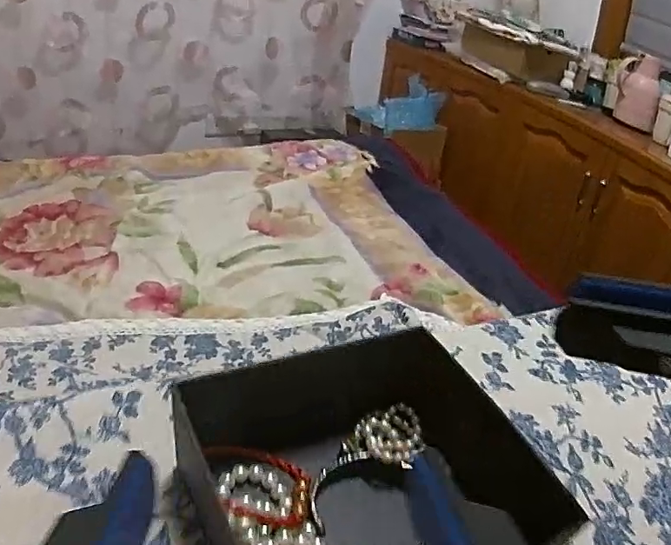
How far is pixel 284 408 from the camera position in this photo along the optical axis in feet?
0.78

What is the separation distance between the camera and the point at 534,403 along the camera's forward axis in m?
0.31

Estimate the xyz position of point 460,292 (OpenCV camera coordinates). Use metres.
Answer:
(0.219, 0.033, 0.922)

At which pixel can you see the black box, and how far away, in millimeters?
(511, 430), 214 millimeters

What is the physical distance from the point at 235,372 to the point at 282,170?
3.522ft

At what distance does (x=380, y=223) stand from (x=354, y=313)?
16.44 inches

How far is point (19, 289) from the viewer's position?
0.74 m

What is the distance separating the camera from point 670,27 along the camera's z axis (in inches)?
57.57

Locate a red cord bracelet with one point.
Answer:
[272,500]

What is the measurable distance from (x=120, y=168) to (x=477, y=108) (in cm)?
118.9

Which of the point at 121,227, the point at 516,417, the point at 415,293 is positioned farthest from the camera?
the point at 121,227

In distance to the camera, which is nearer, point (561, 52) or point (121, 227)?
point (121, 227)

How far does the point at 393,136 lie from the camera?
70.85 inches

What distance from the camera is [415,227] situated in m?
1.13

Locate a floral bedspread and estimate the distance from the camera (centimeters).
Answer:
[111, 239], 91.4 centimeters

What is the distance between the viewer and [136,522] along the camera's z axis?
0.301ft

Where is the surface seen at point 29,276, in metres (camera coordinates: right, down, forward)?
(-0.499, -0.002, 0.778)

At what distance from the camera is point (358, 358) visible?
24.8cm

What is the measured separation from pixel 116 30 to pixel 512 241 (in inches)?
59.83

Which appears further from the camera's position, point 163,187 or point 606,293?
point 163,187
